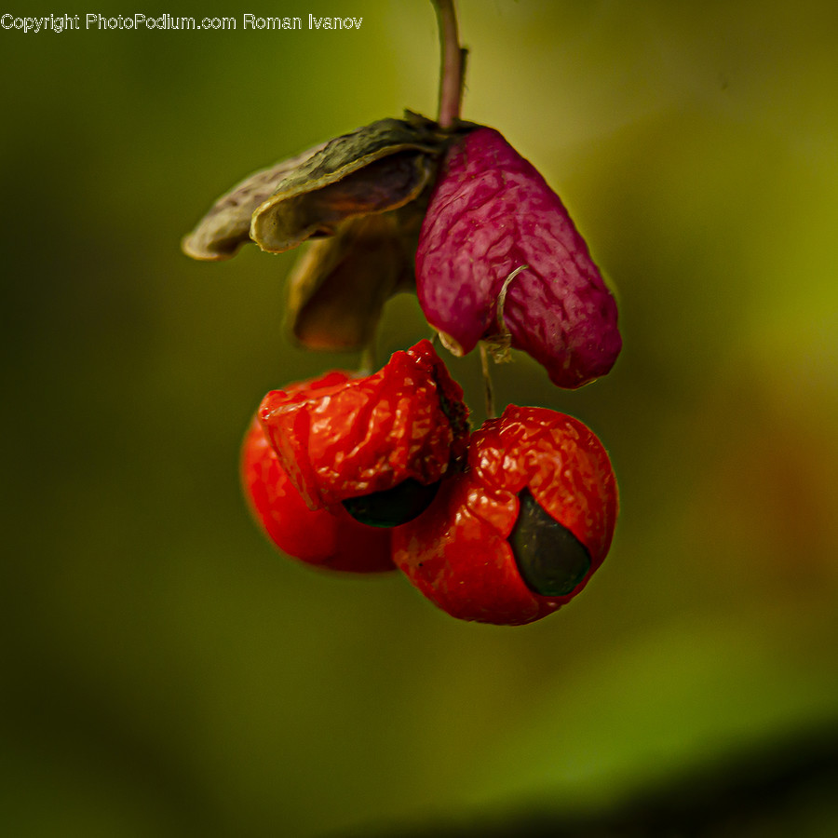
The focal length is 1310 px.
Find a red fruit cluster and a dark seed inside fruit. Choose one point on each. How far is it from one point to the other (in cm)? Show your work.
Red fruit cluster: pixel (432, 489), depth ≈ 4.0 cm
Dark seed inside fruit: pixel (547, 550), depth ≈ 3.9 cm
Gap in the image plane ≈ 0.4 cm
Depth gap = 4.0 - 3.9 = 0.1 cm
Straight-line distance = √(gap in the image plane² + depth gap²) = √(0.4² + 0.1²) = 0.4 cm
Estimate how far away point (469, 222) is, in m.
0.04
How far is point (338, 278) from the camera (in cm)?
4.9
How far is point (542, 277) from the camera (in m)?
0.04
